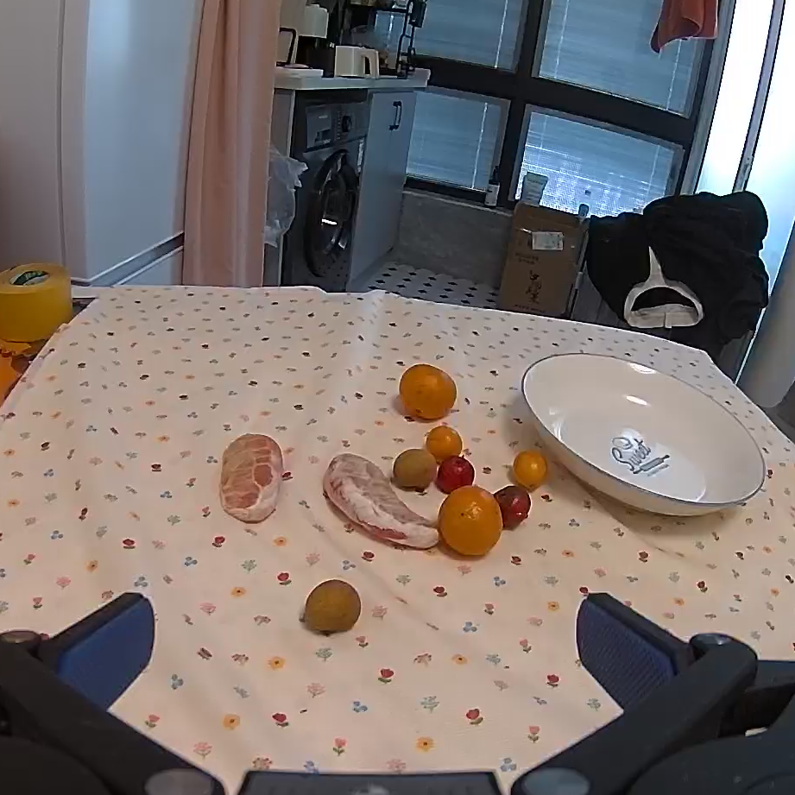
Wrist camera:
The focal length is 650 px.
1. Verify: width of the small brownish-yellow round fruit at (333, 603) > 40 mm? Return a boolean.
False
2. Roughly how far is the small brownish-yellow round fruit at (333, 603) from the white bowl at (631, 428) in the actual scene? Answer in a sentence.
The segment joining the small brownish-yellow round fruit at (333, 603) and the white bowl at (631, 428) has a length of 33.2 cm.
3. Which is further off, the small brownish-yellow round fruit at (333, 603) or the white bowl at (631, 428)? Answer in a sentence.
Depth comparison of the small brownish-yellow round fruit at (333, 603) and the white bowl at (631, 428): the farther is the white bowl.
